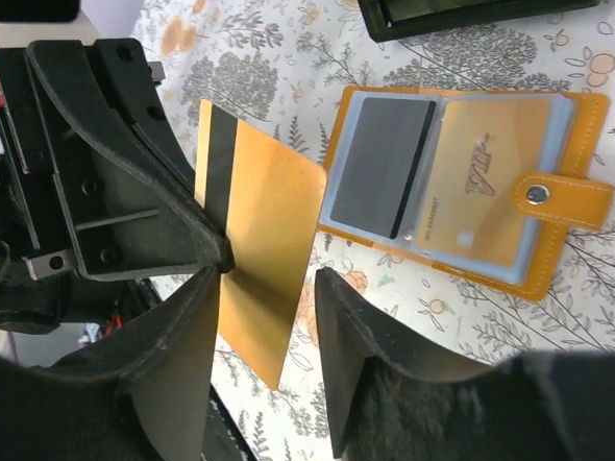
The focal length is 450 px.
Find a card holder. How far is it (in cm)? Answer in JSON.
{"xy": [568, 200], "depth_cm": 20.2}
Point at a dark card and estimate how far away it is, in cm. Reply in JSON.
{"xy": [373, 169], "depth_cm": 28.9}
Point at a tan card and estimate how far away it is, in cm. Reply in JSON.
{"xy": [266, 216], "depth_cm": 12.9}
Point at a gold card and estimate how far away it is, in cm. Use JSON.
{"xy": [480, 185], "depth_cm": 23.7}
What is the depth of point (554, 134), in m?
0.22
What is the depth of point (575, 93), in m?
0.22
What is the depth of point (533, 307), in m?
0.22
